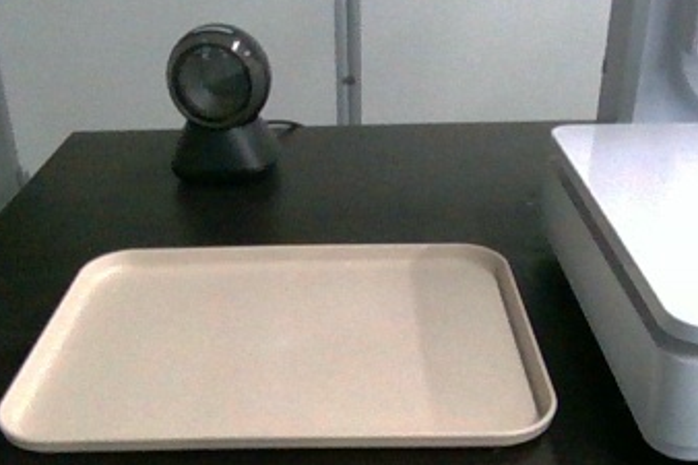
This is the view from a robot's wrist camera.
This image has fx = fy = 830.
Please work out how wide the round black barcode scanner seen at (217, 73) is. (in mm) about 79 mm
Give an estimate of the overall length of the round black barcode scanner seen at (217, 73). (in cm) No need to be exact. about 13 cm
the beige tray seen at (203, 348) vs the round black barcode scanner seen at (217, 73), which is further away the round black barcode scanner
